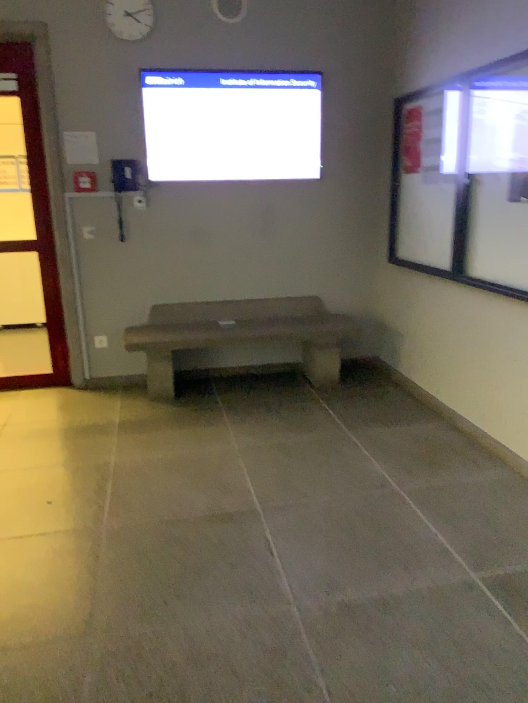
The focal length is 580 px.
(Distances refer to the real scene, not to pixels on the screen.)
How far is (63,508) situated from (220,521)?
753 millimetres

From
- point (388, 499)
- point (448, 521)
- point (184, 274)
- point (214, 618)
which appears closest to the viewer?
point (214, 618)

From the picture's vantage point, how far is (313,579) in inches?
86.2

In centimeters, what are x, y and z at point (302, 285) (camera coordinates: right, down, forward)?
(31, -45, 456)

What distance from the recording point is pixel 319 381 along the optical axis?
4340mm

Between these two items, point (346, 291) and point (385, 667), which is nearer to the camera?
point (385, 667)

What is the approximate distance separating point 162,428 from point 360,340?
187cm

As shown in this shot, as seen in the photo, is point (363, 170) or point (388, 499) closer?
point (388, 499)

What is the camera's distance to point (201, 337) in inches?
157

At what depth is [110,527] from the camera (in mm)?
2561

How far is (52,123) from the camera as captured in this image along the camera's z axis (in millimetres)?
3924

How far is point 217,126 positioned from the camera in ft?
13.4

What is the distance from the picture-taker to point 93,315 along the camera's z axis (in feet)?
14.1

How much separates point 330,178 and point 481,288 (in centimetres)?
166

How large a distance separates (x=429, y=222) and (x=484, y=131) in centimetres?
77

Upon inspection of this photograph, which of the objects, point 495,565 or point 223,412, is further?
point 223,412

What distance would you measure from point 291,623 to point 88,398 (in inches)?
104

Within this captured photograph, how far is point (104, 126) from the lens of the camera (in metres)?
4.00

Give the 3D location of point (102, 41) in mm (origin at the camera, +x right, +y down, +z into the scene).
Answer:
(-1069, -2010, 3875)

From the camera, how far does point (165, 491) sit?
113 inches

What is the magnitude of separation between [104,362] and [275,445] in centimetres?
170

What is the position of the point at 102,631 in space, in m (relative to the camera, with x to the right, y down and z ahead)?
(-0.54, 0.96, 1.95)

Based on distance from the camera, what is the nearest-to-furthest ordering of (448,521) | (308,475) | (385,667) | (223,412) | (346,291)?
(385,667) → (448,521) → (308,475) → (223,412) → (346,291)
